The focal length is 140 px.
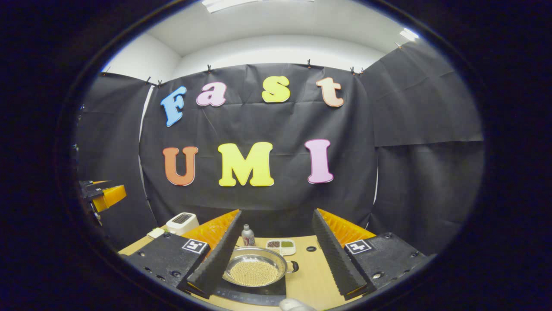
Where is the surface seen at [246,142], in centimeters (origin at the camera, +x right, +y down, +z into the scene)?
(-19.4, -11.6, 87.1)

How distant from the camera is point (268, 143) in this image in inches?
34.28

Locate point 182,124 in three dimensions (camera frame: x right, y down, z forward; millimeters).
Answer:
(-718, -299, 852)

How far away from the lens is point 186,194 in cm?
81.9

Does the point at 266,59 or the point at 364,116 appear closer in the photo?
the point at 364,116

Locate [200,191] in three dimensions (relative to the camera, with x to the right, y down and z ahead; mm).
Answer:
(-522, 255, 829)

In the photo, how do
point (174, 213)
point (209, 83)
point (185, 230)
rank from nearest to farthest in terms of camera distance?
1. point (185, 230)
2. point (174, 213)
3. point (209, 83)

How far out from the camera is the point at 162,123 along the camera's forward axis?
2.760 feet

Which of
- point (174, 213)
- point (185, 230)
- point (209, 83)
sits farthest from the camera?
point (209, 83)

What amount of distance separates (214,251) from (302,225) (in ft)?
2.962

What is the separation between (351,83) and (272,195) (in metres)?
1.142

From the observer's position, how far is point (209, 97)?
89.1 centimetres

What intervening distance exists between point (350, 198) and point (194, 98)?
1440 mm

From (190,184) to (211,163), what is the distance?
0.239 metres

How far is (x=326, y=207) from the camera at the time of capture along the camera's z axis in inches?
32.30

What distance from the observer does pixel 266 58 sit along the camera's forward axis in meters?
0.969

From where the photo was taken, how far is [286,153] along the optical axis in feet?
2.826

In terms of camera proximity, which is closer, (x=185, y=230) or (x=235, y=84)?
(x=185, y=230)

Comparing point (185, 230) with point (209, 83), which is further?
point (209, 83)

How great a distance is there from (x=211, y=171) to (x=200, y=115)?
47.4 centimetres

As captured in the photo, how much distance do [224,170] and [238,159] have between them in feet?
0.410

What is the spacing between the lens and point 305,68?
0.918 metres

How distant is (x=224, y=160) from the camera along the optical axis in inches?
33.80
